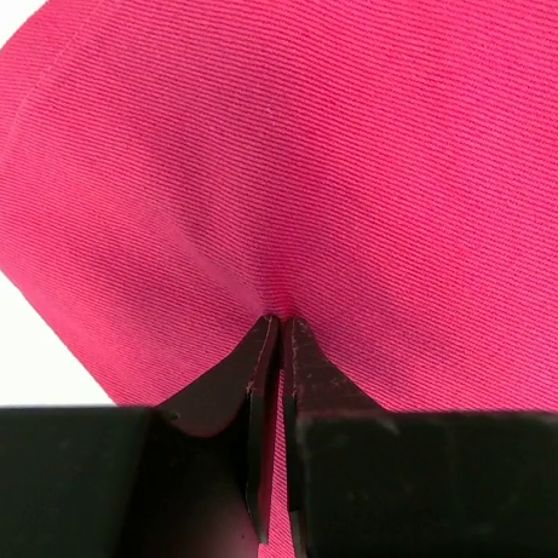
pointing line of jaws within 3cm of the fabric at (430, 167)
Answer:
no
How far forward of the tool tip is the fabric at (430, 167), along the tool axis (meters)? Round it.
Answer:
The fabric at (430, 167): 0.02m.
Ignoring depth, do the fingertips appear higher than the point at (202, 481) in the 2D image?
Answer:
Yes.
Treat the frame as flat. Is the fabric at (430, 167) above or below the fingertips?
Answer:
In the frame, the fabric at (430, 167) is above the fingertips.
